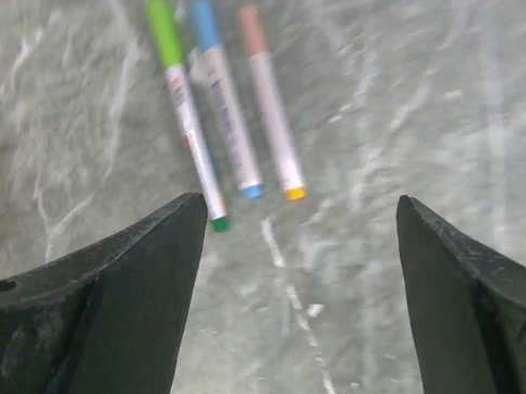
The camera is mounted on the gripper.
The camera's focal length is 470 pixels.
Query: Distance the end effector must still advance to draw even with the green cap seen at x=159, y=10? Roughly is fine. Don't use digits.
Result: one hundred fifty-six millimetres
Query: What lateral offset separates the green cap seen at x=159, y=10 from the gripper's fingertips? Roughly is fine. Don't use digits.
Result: left ninety millimetres
